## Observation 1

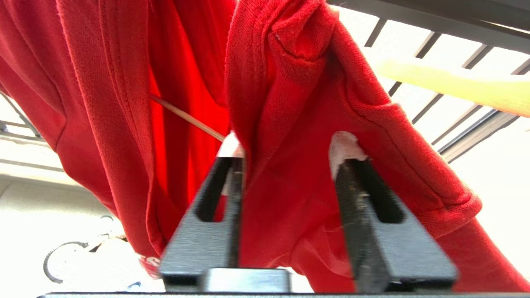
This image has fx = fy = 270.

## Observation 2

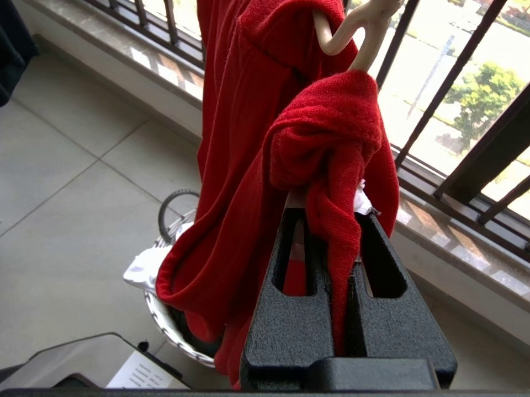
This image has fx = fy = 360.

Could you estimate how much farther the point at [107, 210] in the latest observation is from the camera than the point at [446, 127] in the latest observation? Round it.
14 inches
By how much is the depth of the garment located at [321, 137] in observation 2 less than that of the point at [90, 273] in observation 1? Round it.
28 inches
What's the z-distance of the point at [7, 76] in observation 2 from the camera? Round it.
29 inches
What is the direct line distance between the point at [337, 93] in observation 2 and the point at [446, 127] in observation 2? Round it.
33 inches
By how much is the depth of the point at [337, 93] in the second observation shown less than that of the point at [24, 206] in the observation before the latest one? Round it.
42 inches
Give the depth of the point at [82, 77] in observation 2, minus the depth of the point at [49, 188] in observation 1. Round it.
10 inches
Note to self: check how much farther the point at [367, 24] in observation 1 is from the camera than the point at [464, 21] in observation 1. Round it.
3 inches
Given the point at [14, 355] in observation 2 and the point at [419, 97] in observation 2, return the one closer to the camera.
the point at [419, 97] in observation 2
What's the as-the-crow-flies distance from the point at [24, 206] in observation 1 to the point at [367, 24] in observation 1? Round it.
60 inches
